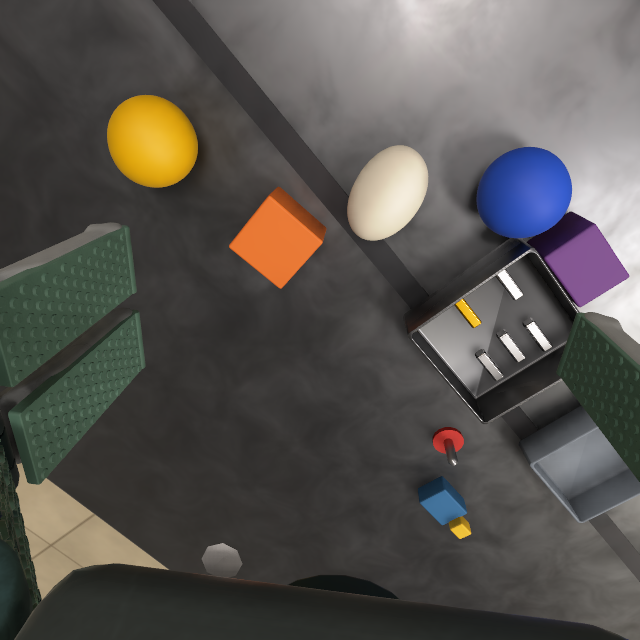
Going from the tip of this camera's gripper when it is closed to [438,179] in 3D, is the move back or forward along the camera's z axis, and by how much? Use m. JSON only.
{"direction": "forward", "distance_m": 0.197}

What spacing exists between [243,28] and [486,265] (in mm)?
262

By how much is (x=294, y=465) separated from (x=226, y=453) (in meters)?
0.08

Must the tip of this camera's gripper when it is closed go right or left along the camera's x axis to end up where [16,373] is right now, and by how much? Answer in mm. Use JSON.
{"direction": "left", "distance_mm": 89}

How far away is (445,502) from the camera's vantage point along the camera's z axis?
0.49 meters

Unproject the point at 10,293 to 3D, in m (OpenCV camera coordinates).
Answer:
(-0.077, -0.007, 0.113)

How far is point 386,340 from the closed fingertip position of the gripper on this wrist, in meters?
0.27

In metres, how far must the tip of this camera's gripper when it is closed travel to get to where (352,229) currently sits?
0.20

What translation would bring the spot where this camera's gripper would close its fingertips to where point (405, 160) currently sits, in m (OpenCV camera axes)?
(0.052, -0.117, 0.157)

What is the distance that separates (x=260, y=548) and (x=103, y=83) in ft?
1.77

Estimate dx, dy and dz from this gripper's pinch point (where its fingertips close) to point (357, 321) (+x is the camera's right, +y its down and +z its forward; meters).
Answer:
(0.025, 0.001, 0.259)

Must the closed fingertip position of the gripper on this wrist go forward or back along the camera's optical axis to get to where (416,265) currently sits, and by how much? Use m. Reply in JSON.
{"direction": "forward", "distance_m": 0.230}

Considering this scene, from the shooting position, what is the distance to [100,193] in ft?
1.32

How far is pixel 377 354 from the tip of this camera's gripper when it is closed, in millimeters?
279

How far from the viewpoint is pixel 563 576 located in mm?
559

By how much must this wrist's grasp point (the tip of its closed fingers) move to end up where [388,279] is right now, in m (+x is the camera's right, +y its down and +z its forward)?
(0.051, -0.037, 0.234)

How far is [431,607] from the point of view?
23mm

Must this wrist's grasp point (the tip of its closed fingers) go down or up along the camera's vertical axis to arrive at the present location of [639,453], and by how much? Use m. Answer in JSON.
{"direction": "down", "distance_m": 0.037}

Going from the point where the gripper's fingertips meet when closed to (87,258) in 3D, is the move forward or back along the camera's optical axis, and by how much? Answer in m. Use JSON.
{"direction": "back", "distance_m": 0.032}

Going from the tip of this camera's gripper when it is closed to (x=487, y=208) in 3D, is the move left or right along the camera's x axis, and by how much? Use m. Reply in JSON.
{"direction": "right", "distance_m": 0.113}
